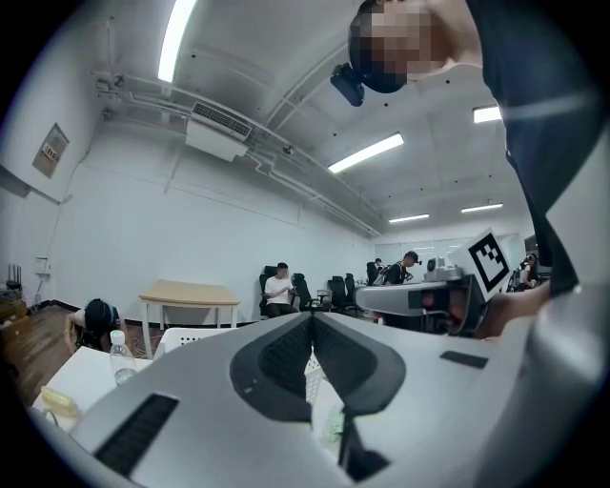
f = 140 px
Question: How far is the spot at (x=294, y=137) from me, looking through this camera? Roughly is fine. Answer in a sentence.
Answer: I'd say 2.5 m.

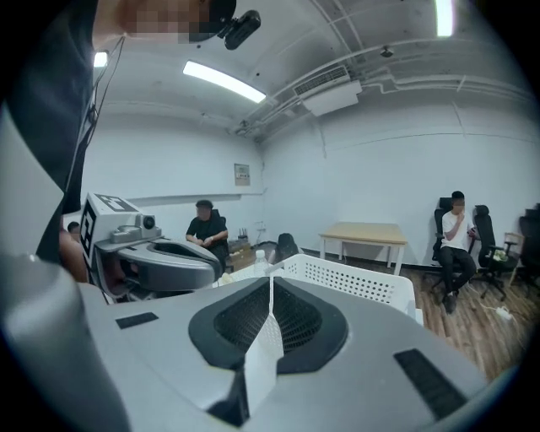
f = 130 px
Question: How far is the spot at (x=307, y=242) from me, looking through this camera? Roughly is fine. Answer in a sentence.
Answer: I'd say 2.8 m.

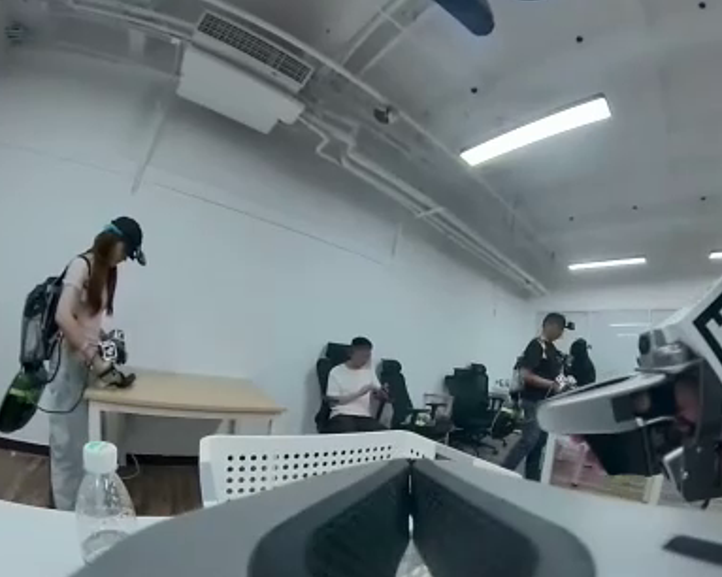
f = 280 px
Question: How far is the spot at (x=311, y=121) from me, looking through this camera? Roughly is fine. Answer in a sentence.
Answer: I'd say 2.2 m.

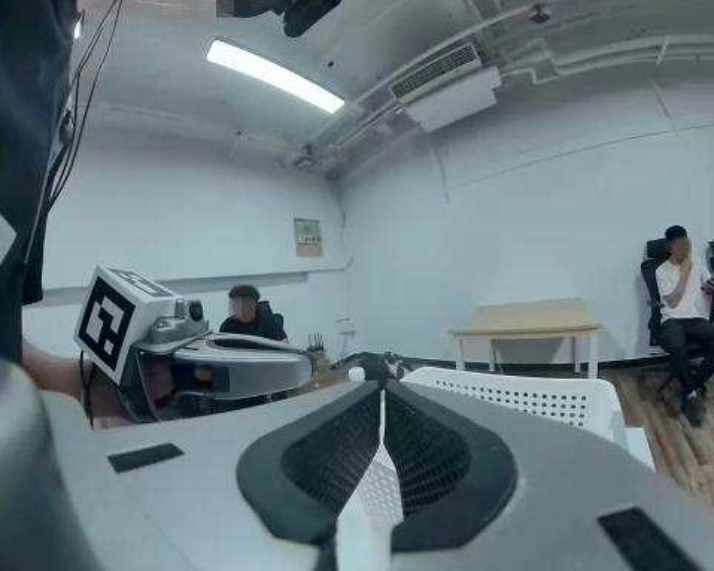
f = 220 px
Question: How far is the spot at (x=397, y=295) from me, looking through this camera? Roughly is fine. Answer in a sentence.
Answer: I'd say 3.1 m.

